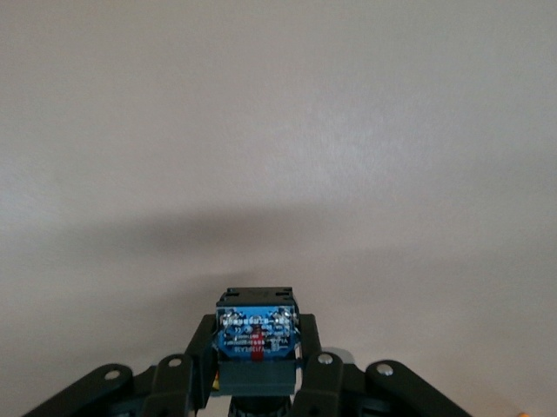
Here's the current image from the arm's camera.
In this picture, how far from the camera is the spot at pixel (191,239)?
24.0 centimetres
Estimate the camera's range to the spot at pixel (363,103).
23.4 centimetres
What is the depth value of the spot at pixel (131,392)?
10.8 centimetres
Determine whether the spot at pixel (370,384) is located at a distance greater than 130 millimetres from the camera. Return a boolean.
False
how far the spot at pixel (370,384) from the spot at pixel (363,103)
18.4 centimetres
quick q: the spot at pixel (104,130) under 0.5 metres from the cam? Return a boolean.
True
